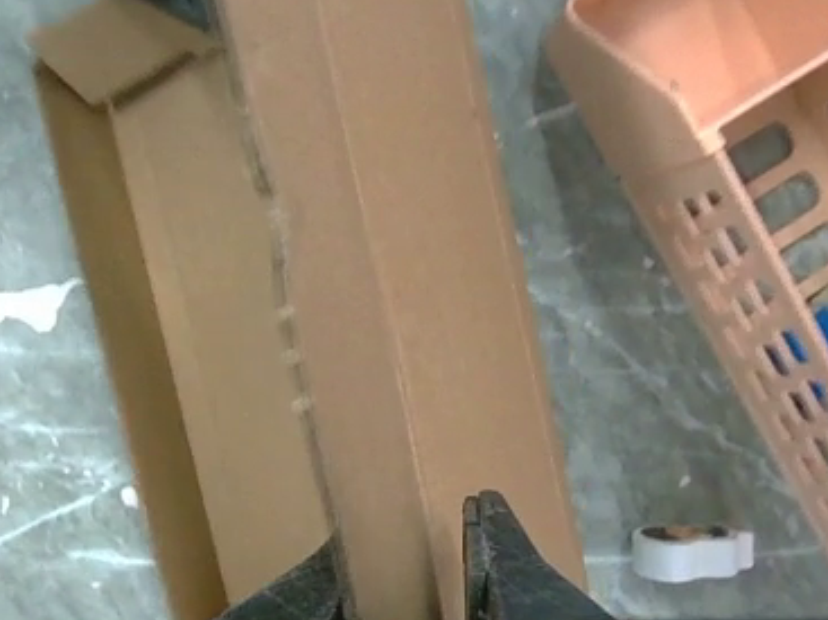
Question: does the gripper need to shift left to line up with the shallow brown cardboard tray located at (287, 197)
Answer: Yep

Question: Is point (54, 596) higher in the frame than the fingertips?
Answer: Nope

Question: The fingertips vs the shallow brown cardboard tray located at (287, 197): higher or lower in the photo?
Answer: Lower

